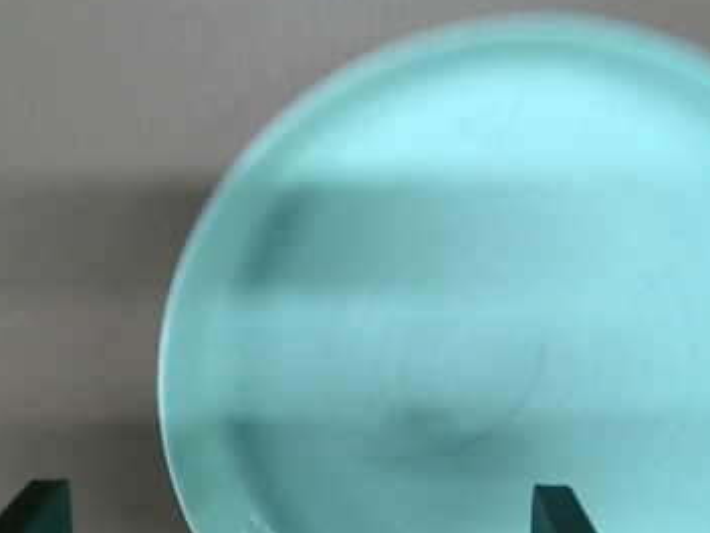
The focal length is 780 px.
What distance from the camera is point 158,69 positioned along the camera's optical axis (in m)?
0.196

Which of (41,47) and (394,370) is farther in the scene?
(394,370)

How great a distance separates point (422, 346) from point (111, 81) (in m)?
0.107

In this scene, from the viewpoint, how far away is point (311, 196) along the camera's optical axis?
0.202 m

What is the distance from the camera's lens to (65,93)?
196mm

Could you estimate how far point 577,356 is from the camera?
21.4 cm

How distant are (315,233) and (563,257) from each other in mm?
66

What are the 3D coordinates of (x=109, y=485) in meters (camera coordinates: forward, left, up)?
(0.222, 0.068, -0.061)

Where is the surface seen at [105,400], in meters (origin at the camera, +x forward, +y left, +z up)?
(0.216, 0.068, -0.036)

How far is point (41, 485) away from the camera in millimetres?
147

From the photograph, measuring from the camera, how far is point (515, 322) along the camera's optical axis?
0.212m

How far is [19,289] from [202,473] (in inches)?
2.74

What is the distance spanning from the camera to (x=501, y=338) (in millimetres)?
213

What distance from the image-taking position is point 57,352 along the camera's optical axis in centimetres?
21.3

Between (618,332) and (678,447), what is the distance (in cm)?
3.8

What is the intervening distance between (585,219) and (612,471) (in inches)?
2.84

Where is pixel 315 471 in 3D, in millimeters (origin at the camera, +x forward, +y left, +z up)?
(221, 11, -56)

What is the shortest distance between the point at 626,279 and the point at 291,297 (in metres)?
0.089

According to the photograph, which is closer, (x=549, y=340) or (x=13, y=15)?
(x=13, y=15)

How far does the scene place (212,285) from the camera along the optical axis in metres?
0.206
